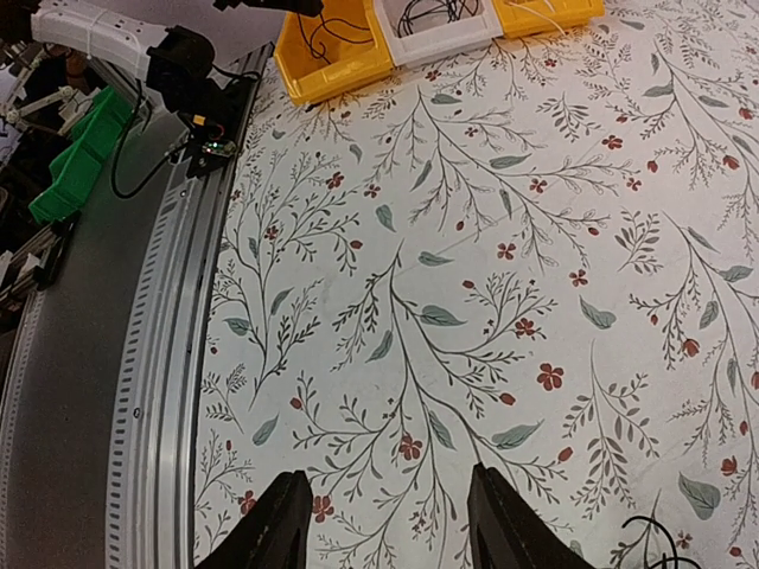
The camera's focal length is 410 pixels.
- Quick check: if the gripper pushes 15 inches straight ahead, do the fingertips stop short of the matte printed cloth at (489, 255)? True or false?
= False
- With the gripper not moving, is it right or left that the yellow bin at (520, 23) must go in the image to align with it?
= left
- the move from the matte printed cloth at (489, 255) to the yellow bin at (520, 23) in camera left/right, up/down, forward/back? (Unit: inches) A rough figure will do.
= right 3 / up 10 / forward 2
